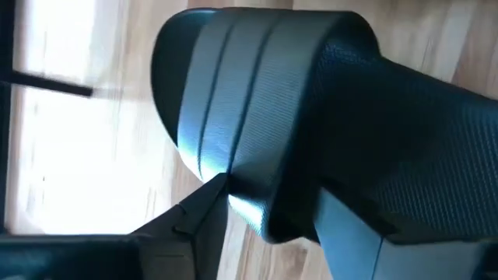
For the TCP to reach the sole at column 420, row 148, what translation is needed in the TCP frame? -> Right: 5.3 cm; up: 2.2 cm; back: 1.0 cm
